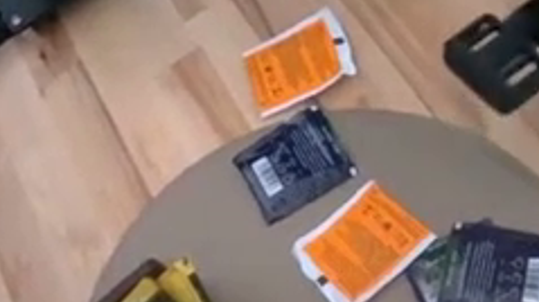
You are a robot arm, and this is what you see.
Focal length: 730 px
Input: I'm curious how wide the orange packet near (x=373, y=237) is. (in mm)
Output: Approximately 77 mm.
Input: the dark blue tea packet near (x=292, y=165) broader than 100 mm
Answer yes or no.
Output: No.
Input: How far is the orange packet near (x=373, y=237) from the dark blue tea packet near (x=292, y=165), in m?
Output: Approximately 0.085 m.
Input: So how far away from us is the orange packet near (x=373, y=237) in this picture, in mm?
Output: Approximately 498 mm.
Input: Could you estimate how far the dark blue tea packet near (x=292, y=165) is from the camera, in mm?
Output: Approximately 532 mm.
